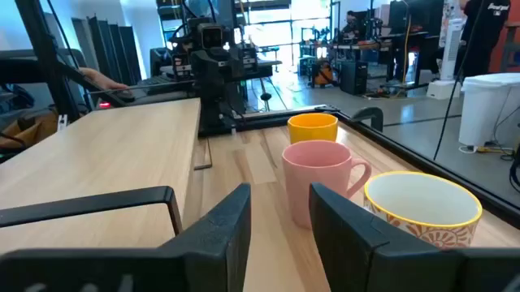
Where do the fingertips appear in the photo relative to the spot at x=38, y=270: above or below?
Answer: above
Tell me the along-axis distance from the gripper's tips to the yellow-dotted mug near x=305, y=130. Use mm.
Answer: roughly 329 mm
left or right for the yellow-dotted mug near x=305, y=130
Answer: right
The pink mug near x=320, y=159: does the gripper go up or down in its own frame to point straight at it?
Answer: down
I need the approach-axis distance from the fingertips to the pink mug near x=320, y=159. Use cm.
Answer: roughly 25.8 cm
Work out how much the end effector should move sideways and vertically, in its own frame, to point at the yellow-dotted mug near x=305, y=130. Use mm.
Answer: right 72 mm, then down 70 mm
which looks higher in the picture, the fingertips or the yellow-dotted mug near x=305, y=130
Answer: the yellow-dotted mug near x=305, y=130
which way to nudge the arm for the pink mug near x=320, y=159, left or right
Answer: right
